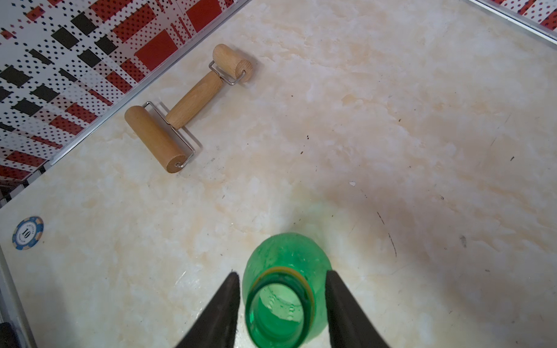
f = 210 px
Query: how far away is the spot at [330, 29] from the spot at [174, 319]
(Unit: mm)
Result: about 423 mm
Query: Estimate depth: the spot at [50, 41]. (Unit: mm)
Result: about 282 mm
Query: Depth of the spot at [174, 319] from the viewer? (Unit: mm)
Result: about 234 mm
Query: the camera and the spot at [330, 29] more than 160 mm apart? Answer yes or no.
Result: yes
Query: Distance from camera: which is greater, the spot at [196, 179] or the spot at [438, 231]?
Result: the spot at [196, 179]
